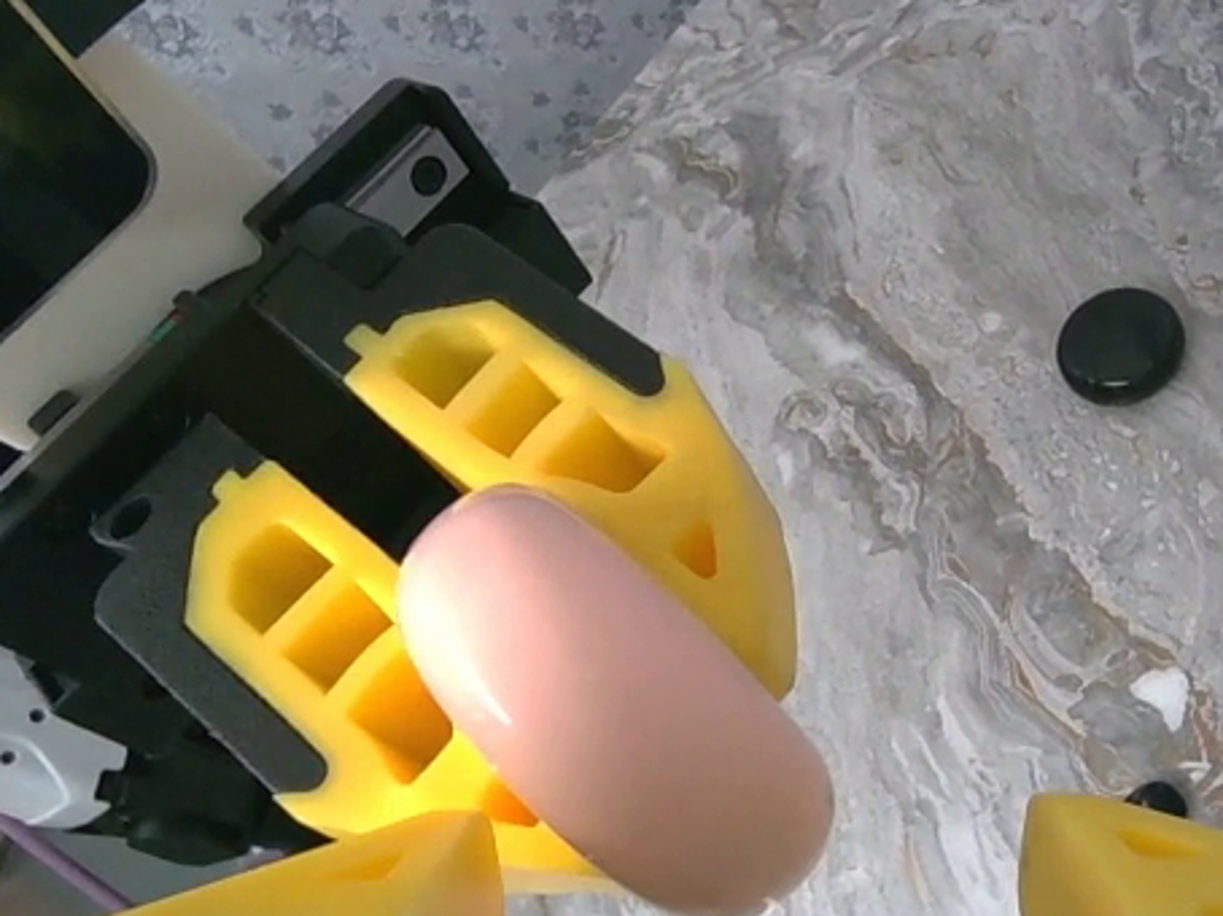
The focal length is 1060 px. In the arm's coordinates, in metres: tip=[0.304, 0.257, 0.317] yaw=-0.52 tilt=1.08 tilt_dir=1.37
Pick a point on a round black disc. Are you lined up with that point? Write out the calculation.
Round black disc: pixel (1121, 343)
Spot straight below the gripper: (759, 848)
Error right in the image ≈ 0.003 m
Error up in the image ≈ 0.225 m
Image right, in the arm's axes = (cos(yaw), sin(yaw)) = (cos(-0.52), sin(-0.52)) = (0.868, -0.497)
Image up, in the arm's axes = (-sin(yaw), cos(yaw)) = (0.497, 0.868)
Move = error right * image right + error up * image up = 0.003 * (0.868, -0.497) + 0.225 * (0.497, 0.868) = (0.114, 0.194) m
Target = tip + move = (0.304, 0.257) + (0.114, 0.194) = (0.418, 0.451) m
Length of the move = sqrt(0.114^2 + 0.194^2) = 0.225 m
Lined up (within 0.02 m)? 0.225 >= 0.02, so no
